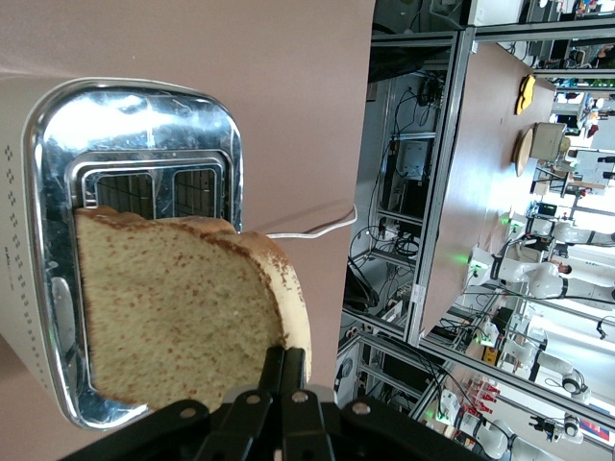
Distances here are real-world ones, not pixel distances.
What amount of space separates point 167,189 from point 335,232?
56.0cm

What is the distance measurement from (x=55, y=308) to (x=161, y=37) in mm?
317

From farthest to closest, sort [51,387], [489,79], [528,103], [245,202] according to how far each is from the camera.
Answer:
[528,103]
[489,79]
[245,202]
[51,387]

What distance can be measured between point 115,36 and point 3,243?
238mm

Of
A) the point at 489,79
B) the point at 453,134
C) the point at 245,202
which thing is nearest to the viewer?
the point at 245,202

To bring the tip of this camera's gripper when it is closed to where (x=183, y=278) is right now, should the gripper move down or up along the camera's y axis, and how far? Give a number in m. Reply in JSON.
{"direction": "up", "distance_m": 0.037}

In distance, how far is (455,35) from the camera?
3.878 ft

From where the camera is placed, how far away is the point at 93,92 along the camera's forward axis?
20.7 cm

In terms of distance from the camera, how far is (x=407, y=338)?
5.093 ft

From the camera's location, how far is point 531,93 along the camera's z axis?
1993 millimetres

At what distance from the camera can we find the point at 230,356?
174mm

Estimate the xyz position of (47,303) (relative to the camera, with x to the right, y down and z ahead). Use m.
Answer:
(-0.157, 0.043, 0.220)

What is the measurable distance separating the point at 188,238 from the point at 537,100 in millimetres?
2699

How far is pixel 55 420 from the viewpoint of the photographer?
0.417m

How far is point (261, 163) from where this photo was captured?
57.4cm

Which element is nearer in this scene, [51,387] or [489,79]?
[51,387]

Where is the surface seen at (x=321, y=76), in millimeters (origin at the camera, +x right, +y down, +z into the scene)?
(20, -265, 630)

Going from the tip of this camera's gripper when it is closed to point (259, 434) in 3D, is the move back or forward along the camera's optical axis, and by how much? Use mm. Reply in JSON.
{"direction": "back", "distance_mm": 65}

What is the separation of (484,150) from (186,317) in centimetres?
166.2

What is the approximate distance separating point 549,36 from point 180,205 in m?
1.252

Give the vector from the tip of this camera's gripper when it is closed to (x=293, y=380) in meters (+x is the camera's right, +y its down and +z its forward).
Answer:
(0.005, -0.008, -0.034)

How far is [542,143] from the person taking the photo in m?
2.368

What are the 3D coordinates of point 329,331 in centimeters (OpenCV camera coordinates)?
(4.6, 23.7, 88.2)

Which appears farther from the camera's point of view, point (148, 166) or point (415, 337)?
point (415, 337)

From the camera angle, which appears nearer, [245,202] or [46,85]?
[46,85]

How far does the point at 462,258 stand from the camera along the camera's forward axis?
1771 millimetres

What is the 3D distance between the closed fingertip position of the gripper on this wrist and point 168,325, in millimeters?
72
